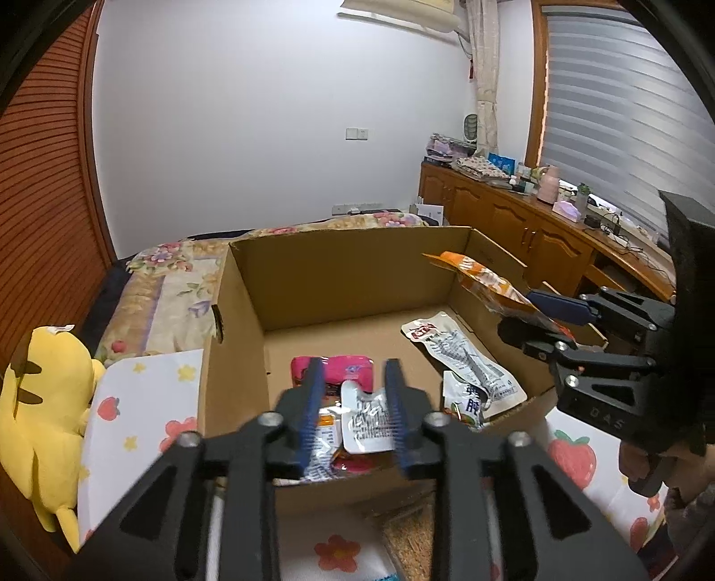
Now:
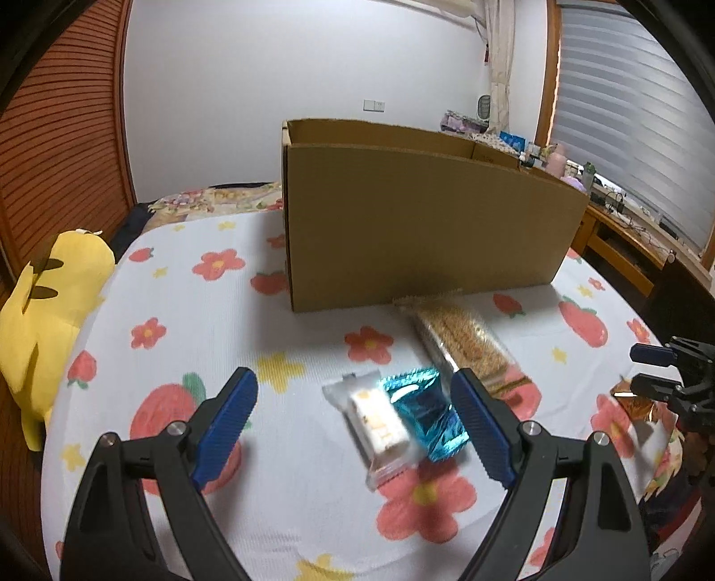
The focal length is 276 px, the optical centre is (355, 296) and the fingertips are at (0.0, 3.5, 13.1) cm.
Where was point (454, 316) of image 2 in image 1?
[420, 532]
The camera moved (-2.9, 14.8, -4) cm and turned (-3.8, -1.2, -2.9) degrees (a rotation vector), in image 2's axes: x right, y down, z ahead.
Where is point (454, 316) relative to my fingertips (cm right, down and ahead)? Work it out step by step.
Match in image 1: (420, 532)
Lens distortion: too large to triangulate
Estimated depth ≈ 18.9 cm
Right of the camera ≈ 7.2 cm
Down from the camera ≈ 1.4 cm
From the fingertips = (right, down, depth) - fingertips = (7.2, 1.4, 18.9) - (0.0, 3.5, 13.1) = (7.2, -2.1, 5.8) cm
Between the fingers? no
